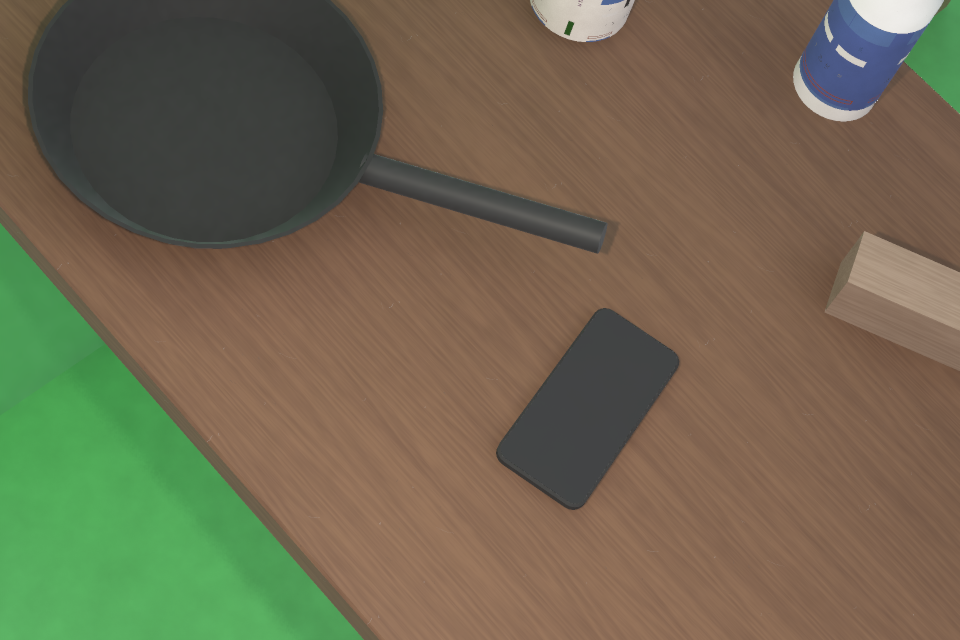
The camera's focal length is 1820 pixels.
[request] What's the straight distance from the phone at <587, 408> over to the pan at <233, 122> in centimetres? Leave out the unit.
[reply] 32
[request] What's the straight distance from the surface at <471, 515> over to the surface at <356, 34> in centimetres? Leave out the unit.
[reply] 35
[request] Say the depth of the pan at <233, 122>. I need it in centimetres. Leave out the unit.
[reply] 128
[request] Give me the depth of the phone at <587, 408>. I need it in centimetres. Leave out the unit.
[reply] 123
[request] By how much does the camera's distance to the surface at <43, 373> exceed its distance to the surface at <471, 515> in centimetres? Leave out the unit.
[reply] 94
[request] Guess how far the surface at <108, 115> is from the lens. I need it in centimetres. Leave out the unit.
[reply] 127
